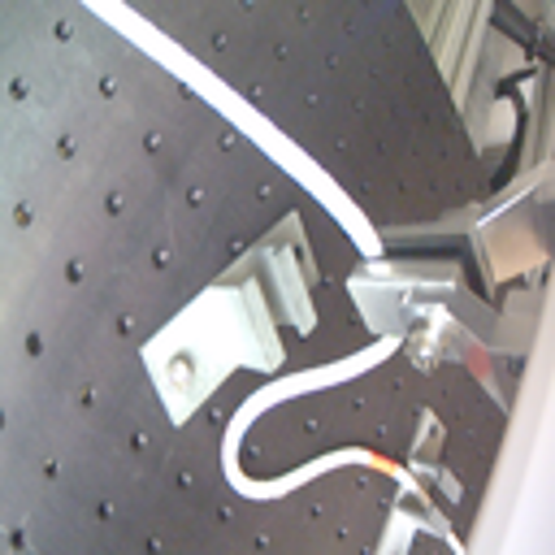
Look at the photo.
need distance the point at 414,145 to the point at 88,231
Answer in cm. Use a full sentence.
Going straight from the point at 414,145 to the point at 88,231 covers 20.0cm.

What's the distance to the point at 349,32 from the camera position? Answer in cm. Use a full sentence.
The camera depth at the point at 349,32 is 24.7cm.

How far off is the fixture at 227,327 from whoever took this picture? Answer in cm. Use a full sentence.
The photo places the fixture at 227,327 at a depth of 18.7cm.

